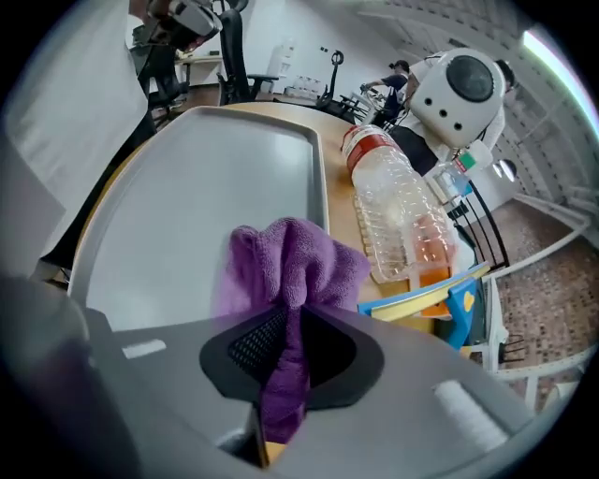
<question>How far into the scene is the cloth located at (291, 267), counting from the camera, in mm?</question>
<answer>about 113 mm</answer>
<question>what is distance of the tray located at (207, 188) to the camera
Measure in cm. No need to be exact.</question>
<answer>about 15 cm</answer>
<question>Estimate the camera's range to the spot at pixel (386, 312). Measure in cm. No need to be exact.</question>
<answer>about 11 cm</answer>
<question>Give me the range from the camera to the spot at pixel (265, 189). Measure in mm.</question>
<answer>about 178 mm</answer>
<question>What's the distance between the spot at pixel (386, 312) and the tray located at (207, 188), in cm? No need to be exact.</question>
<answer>about 24 cm</answer>
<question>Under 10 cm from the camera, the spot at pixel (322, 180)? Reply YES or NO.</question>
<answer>NO</answer>
